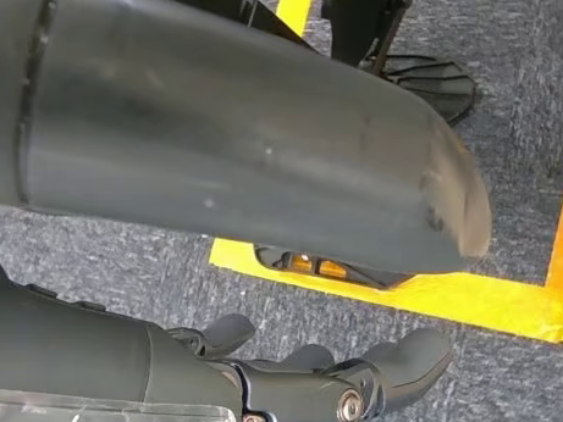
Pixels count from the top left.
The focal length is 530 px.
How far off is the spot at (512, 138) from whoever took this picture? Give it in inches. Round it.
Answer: 26
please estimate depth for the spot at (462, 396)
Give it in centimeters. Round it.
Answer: 60
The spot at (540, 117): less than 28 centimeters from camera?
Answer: No
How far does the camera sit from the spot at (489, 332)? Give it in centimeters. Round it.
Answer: 61
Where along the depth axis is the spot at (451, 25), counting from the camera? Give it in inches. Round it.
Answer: 29
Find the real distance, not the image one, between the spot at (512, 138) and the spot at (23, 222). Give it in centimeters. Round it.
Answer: 92
